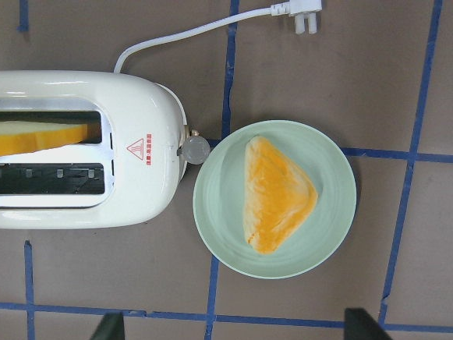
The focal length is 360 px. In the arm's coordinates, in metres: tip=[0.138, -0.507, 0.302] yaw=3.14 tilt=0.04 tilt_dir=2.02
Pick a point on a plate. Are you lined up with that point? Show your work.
Plate: pixel (220, 191)
Spot straight below the gripper: (212, 201)
Offset right in the image ~ 0.010 m
Offset up in the image ~ 0.013 m
Image right, in the arm's axes = (cos(yaw), sin(yaw)) = (cos(3.14), sin(3.14)) = (-1.000, 0.002)
Image up, in the arm's axes = (-sin(yaw), cos(yaw)) = (-0.002, -1.000)
Move = offset right * image right + offset up * image up = 0.010 * (-1.000, 0.002) + 0.013 * (-0.002, -1.000) = (-0.010, -0.013) m
Goal = tip + move = (0.138, -0.507) + (-0.010, -0.013) = (0.128, -0.520) m
Length of the move = sqrt((-0.010)**2 + (-0.013)**2) = 0.016 m
Lined up (within 0.02 m)? 0.016 < 0.02, so yes
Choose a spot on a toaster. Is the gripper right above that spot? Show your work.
Toaster: pixel (118, 178)
Spot straight below the gripper: (212, 201)
Offset right in the image ~ -0.080 m
Offset up in the image ~ 0.048 m
Image right, in the arm's axes = (cos(yaw), sin(yaw)) = (cos(3.14), sin(3.14)) = (-1.000, 0.002)
Image up, in the arm's axes = (-sin(yaw), cos(yaw)) = (-0.002, -1.000)
Move = offset right * image right + offset up * image up = -0.080 * (-1.000, 0.002) + 0.048 * (-0.002, -1.000) = (0.080, -0.048) m
Goal = tip + move = (0.138, -0.507) + (0.080, -0.048) = (0.218, -0.555) m
Length of the move = sqrt(0.080**2 + (-0.048)**2) = 0.093 m
Lined up (within 0.02 m)? 0.093 >= 0.02, so no
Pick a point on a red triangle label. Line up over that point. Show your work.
Red triangle label: pixel (136, 148)
Spot straight below the gripper: (212, 201)
Offset right in the image ~ -0.063 m
Offset up in the image ~ 0.072 m
Image right, in the arm's axes = (cos(yaw), sin(yaw)) = (cos(3.14), sin(3.14)) = (-1.000, 0.002)
Image up, in the arm's axes = (-sin(yaw), cos(yaw)) = (-0.002, -1.000)
Move = offset right * image right + offset up * image up = -0.063 * (-1.000, 0.002) + 0.072 * (-0.002, -1.000) = (0.063, -0.072) m
Goal = tip + move = (0.138, -0.507) + (0.063, -0.072) = (0.201, -0.579) m
Length of the move = sqrt(0.063**2 + (-0.072)**2) = 0.096 m
Lined up before moving (within 0.02 m)? 0.096 >= 0.02, so no
